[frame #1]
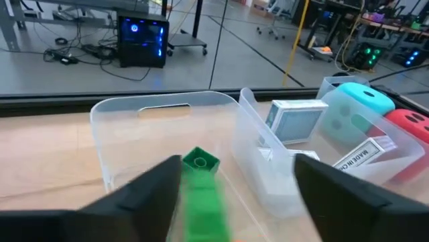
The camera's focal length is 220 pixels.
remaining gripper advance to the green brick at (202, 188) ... 6.0cm.
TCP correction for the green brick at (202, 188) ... Left 2.2cm; down 6.1cm.
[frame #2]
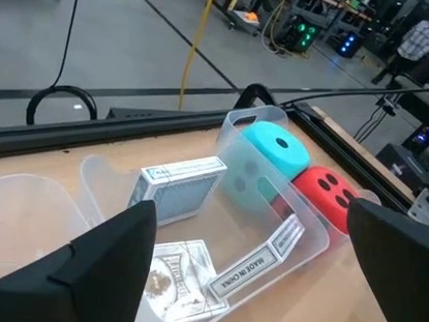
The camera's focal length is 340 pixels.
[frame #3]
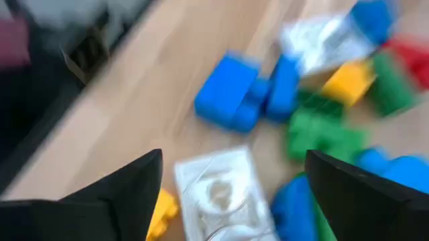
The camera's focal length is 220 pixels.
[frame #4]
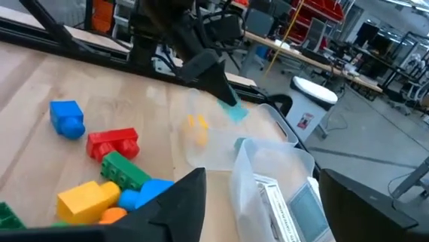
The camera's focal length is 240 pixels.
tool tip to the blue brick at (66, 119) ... 34.6cm.
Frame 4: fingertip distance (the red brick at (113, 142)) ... 30.1cm.
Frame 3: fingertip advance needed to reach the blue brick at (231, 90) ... 9.5cm.
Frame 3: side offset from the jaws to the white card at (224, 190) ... Left 0.3cm.
